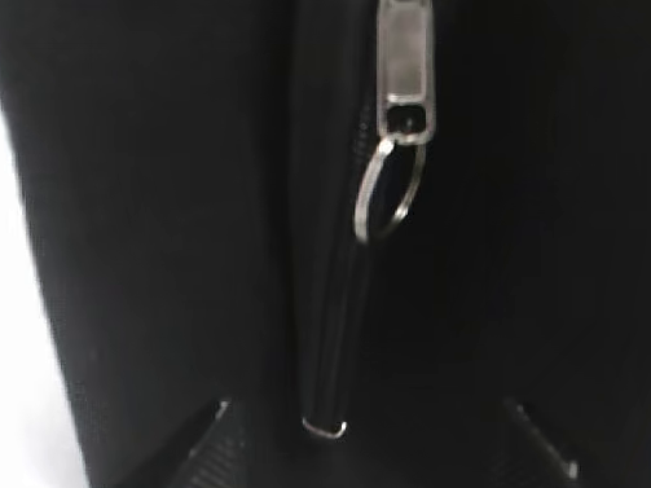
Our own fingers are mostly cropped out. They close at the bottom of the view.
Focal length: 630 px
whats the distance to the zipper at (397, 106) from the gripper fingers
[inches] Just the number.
2.6
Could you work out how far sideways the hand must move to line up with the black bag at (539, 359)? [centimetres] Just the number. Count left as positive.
-3.2
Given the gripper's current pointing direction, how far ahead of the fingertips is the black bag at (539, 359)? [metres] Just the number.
0.007
